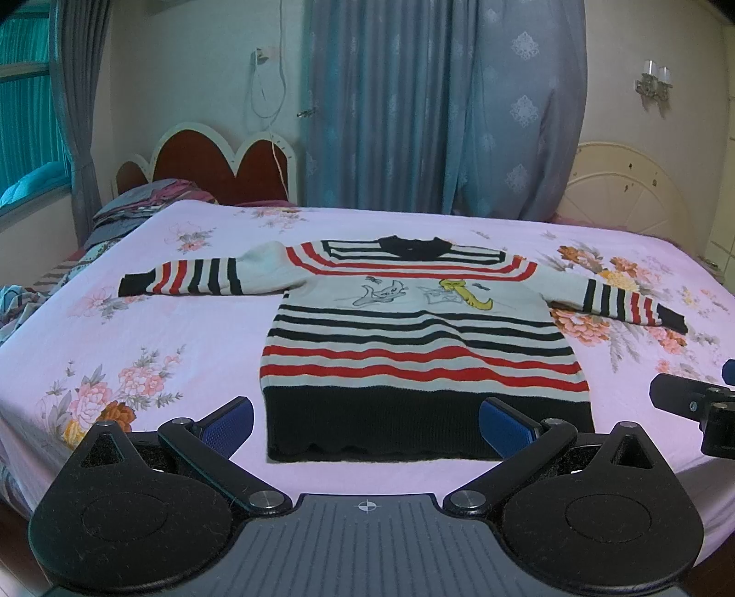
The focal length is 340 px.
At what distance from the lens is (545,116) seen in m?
1.483

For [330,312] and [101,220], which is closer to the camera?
[330,312]

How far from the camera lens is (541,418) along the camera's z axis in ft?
1.122

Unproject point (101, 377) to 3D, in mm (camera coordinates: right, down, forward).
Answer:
(-360, 81, 362)

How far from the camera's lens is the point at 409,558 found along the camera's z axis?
0.152ft

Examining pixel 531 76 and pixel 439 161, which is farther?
pixel 439 161

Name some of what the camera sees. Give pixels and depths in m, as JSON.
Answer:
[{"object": "sweater", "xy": [423, 340], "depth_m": 0.459}, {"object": "bed", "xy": [161, 340], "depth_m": 0.444}]

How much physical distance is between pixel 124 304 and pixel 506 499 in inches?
25.78

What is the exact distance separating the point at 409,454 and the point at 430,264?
1.450ft

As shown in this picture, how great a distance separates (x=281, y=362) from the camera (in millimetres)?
413

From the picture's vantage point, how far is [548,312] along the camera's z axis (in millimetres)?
531

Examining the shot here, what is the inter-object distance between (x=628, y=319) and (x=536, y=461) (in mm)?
639

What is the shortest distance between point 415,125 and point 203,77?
137.7cm

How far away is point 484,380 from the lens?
0.392m

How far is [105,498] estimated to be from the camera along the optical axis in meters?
0.049

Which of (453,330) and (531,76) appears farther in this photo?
(531,76)

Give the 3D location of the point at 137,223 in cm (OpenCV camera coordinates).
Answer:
(-112.4, -45.9, 137.4)

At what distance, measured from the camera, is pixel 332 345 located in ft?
1.477
